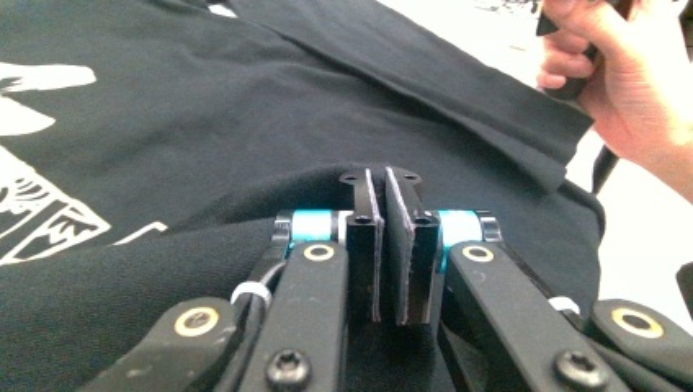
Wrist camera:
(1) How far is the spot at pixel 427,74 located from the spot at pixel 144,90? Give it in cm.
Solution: about 16.7 cm
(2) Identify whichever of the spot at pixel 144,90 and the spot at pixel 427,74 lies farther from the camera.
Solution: the spot at pixel 427,74
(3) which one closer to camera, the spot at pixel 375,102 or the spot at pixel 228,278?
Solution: the spot at pixel 228,278
